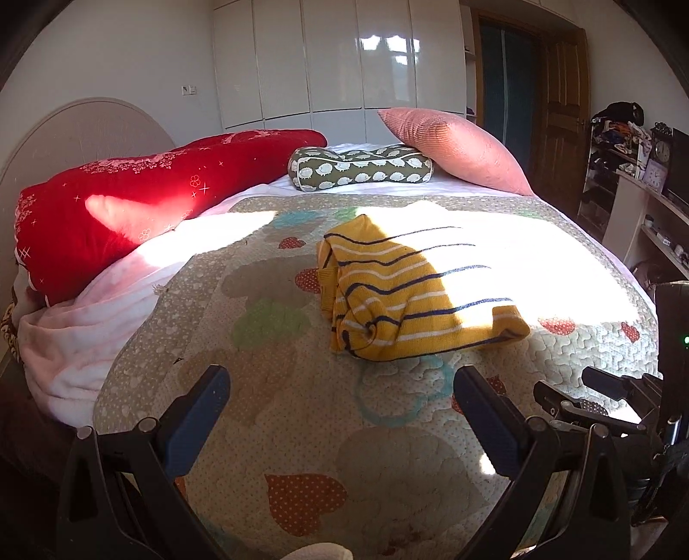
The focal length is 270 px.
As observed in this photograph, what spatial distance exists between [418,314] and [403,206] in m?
0.38

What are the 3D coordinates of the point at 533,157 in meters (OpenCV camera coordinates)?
(2.232, -1.536, 2.198)

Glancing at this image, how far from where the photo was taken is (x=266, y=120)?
188.5 centimetres

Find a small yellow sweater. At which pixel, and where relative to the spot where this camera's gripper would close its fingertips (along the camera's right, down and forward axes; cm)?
(405, 297), offset (6.3, -2.8, 12.8)

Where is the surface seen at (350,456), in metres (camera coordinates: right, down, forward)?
(0.007, 0.128, 0.175)

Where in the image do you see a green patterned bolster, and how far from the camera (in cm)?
(358,168), 67.0 cm

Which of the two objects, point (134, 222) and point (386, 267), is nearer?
point (386, 267)

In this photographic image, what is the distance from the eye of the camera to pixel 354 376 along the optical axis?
24.0 centimetres

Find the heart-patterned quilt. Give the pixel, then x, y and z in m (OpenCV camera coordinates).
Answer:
(267, 387), at (-0.069, 0.090, 0.228)

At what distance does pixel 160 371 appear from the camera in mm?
233

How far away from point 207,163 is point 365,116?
5.583 ft

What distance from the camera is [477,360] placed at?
0.774 ft

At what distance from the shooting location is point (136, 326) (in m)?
0.30

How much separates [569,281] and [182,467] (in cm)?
47.1

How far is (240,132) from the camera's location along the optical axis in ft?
3.46

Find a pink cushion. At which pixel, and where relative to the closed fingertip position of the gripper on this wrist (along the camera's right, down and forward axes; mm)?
(451,146), offset (262, -377, 396)

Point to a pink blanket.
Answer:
(85, 328)

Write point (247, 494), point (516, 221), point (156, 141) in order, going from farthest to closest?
point (156, 141) > point (516, 221) > point (247, 494)

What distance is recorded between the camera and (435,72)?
4.831 ft

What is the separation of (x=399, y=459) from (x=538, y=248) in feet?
1.38

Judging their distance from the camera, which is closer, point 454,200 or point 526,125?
point 454,200

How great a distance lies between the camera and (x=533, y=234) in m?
0.41

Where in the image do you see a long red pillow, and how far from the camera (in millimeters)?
(151,198), 483 millimeters
